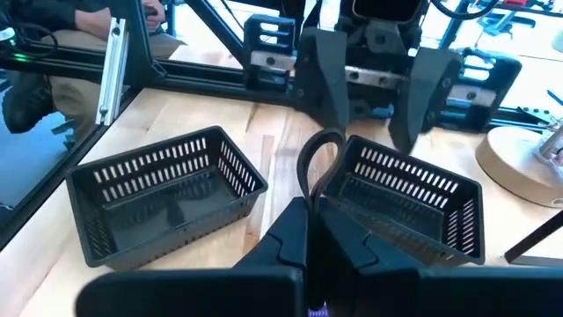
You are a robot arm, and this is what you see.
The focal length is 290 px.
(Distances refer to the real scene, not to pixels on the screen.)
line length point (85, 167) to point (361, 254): 29.0 cm.
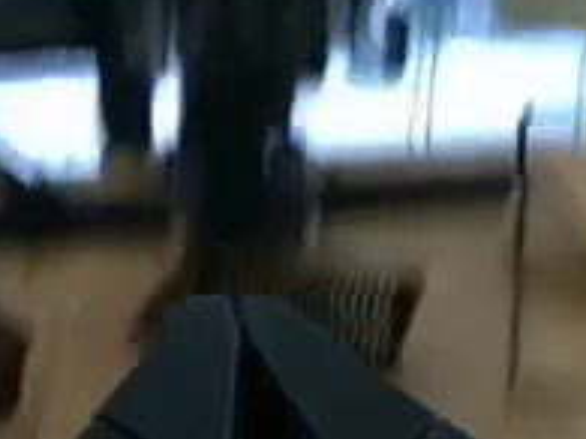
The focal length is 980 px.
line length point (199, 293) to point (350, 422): 56.3 cm.
